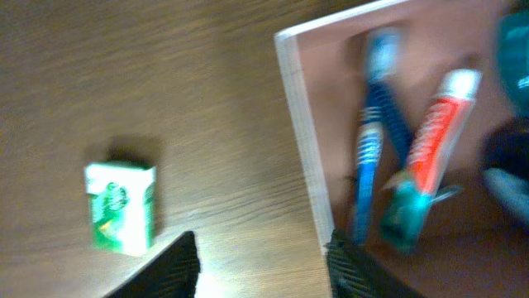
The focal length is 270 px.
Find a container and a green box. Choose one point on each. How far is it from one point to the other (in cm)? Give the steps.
Container: pixel (302, 165), depth ≈ 24.7 cm
Green box: pixel (121, 206), depth ≈ 24.5 cm
Offset in the image plane ≈ 17.0 cm
Depth offset = 24.7 - 24.5 = 0.2 cm
Distance = sqrt(offset in the image plane^2 + depth offset^2) = sqrt(17.0^2 + 0.2^2) = 17.0 cm
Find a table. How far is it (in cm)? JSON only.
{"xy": [165, 83], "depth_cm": 24.8}
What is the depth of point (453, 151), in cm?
22.6
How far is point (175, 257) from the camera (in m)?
0.073
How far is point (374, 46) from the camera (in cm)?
21.1
